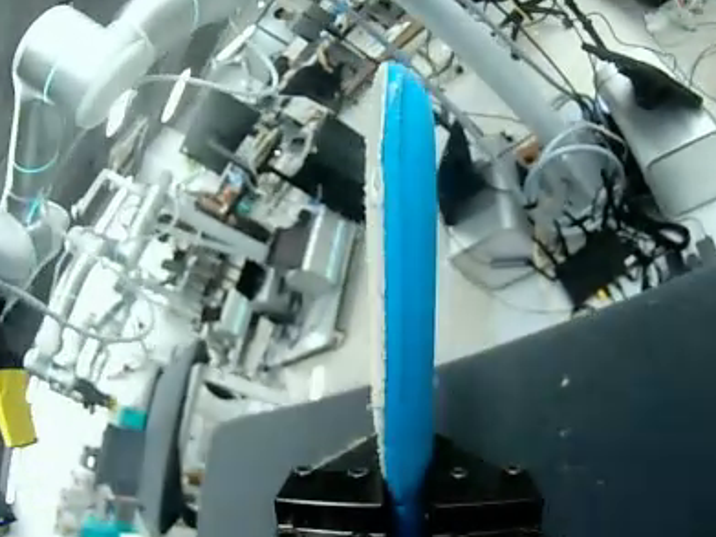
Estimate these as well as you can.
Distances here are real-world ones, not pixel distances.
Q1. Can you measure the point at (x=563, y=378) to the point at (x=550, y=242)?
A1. 857 mm

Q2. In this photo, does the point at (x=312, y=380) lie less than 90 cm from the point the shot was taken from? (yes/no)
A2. no

